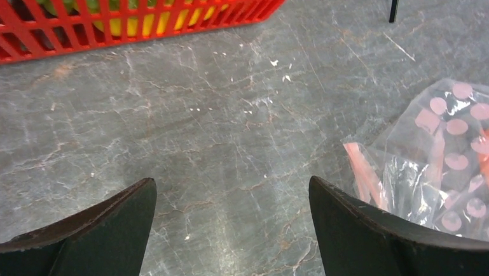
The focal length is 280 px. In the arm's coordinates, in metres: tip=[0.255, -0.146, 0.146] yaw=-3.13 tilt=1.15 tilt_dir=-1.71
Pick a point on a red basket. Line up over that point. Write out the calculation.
Red basket: pixel (18, 28)
Going straight down, the gripper lands at: (188, 200)
Error right in the picture ≈ -0.139 m
Error up in the picture ≈ 0.115 m
Picture right, in the arm's axes = (cos(yaw), sin(yaw)) = (cos(-3.13), sin(-3.13)) = (-1.000, -0.012)
Picture up, in the arm's axes = (-sin(yaw), cos(yaw)) = (0.012, -1.000)
Move = error right × picture right + error up × picture up = -0.139 × (-1.000, -0.012) + 0.115 × (0.012, -1.000) = (0.140, -0.113) m
Target = tip + move = (0.255, -0.146) + (0.140, -0.113) = (0.395, -0.259) m
Length of the move = √(0.140² + (-0.113)²) = 0.180 m
Lined up already (within 0.02 m)? 0.180 ≥ 0.02, so no
